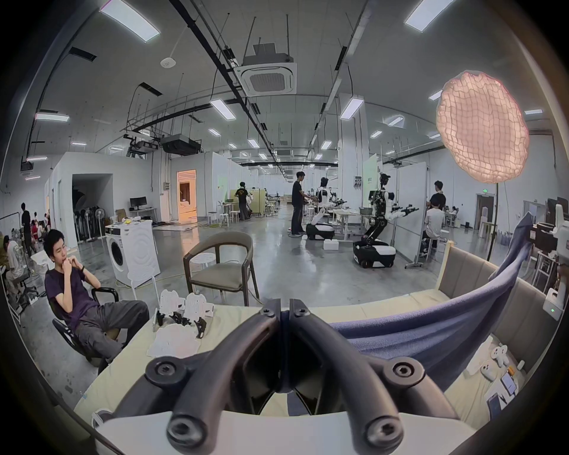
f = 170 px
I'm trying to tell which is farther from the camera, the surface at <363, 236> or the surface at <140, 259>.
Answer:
surface at <363, 236>
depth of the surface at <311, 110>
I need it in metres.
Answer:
5.67
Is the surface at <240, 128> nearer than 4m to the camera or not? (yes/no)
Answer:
No.
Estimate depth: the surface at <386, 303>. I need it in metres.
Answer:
0.89
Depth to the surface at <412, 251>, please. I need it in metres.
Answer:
2.44
